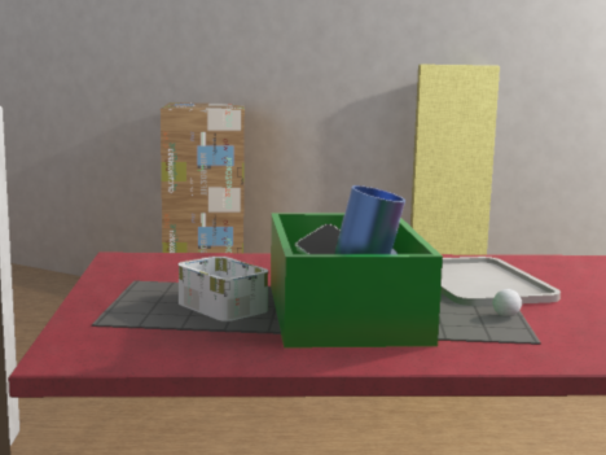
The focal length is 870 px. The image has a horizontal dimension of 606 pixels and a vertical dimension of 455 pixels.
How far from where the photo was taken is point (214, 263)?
1.316m

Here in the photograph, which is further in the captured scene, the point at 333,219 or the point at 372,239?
the point at 333,219

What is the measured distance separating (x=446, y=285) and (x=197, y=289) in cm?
41.7

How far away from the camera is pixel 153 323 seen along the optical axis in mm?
1185

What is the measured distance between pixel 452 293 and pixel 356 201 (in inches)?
11.49

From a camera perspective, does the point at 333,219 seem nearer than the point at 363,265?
No

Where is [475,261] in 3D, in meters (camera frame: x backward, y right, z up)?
(-1.564, 0.310, -0.061)

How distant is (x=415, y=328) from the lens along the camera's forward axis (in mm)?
1117

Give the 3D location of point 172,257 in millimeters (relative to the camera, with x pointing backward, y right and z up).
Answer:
(-1581, -238, -54)

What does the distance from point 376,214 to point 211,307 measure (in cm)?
27.6

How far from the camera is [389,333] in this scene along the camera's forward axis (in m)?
1.115

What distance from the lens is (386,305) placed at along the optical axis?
110.7cm

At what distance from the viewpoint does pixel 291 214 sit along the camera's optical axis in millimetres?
1369

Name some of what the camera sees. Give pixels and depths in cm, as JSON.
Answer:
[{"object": "mug", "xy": [369, 222], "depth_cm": 111.5}, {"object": "bin", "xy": [220, 291], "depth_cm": 119.6}, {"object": "ball", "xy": [506, 302], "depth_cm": 123.2}]

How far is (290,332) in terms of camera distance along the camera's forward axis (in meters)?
1.103

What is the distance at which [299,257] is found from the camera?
1084 millimetres

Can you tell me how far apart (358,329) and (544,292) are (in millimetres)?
411
